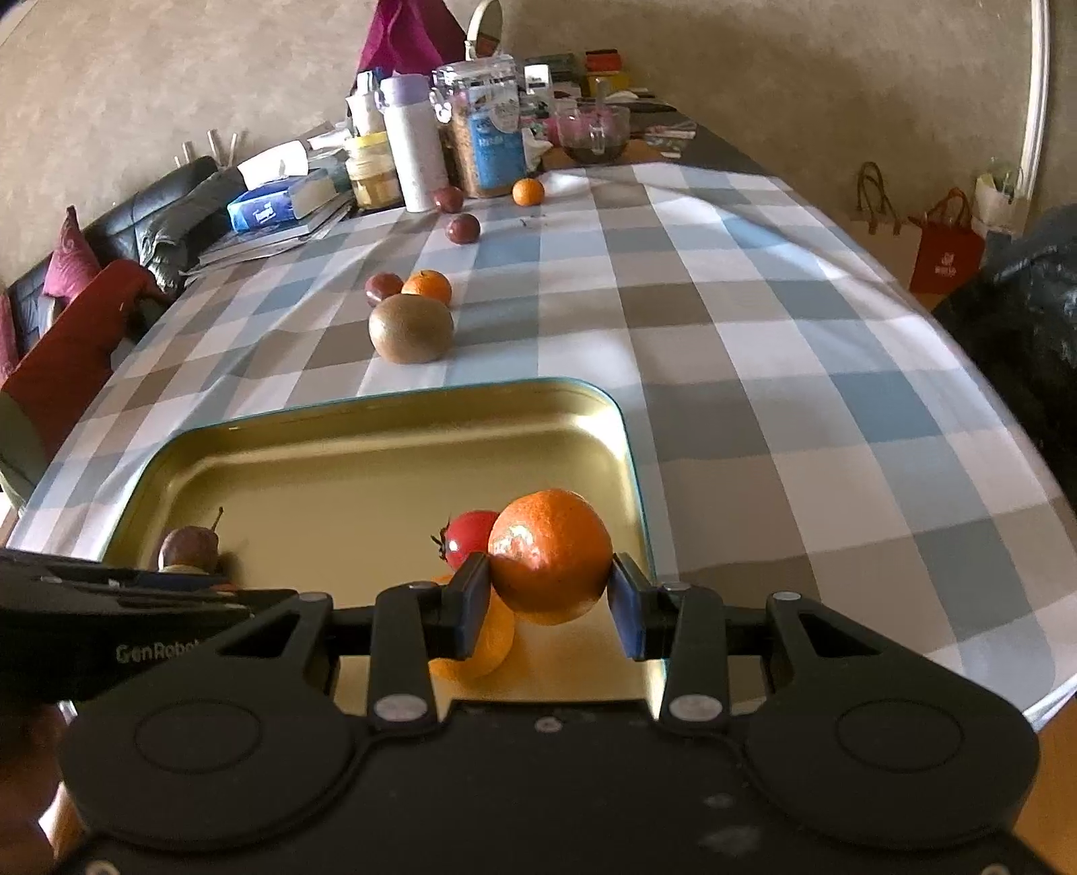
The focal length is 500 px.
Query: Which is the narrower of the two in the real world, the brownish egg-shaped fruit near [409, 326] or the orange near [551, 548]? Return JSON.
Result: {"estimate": "orange"}
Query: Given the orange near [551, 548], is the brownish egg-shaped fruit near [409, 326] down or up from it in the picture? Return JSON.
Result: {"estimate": "up"}
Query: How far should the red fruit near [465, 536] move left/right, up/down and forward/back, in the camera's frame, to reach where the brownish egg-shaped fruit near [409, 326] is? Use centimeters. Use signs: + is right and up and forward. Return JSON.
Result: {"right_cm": -5.9, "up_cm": 11.5, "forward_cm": 12.0}
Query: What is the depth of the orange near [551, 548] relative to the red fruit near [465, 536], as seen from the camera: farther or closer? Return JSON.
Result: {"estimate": "closer"}
